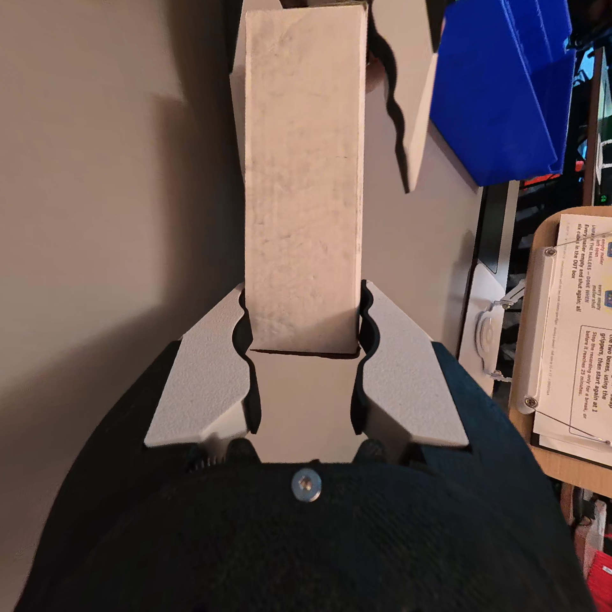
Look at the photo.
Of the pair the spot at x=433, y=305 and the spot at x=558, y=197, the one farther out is the spot at x=558, y=197.
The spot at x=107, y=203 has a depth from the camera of 14.5 cm.
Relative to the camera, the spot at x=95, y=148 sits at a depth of 14.1 cm.
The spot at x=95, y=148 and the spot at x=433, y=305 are 38.5 cm apart.
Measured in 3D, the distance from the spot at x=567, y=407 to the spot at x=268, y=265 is 39.2 cm.
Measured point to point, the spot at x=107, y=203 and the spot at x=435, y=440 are 18.9 cm apart.
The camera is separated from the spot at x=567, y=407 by 29.8 cm.
